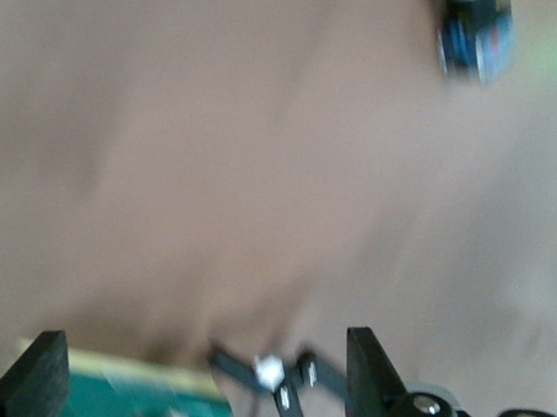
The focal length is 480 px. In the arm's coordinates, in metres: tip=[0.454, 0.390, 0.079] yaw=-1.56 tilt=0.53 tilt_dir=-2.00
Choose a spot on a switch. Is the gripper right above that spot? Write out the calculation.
Switch: at (120, 412)
Going straight down, the gripper lands at: (134, 235)
Offset right in the image ≈ -0.025 m
Offset up in the image ≈ -0.066 m
Image right, in the arm's axes = (cos(yaw), sin(yaw)) = (cos(-1.56), sin(-1.56)) = (0.011, -1.000)
Image up, in the arm's axes = (-sin(yaw), cos(yaw)) = (1.000, 0.011)
Move = offset right × image right + offset up × image up = -0.025 × (0.011, -1.000) + (-0.066) × (1.000, 0.011) = (-0.066, 0.024) m
Goal = tip + move = (0.454, 0.390) + (-0.066, 0.024) = (0.388, 0.414) m
Length of the move = √((-0.066)² + 0.024²) = 0.070 m
Lined up (within 0.02 m)? 0.070 ≥ 0.02, so no
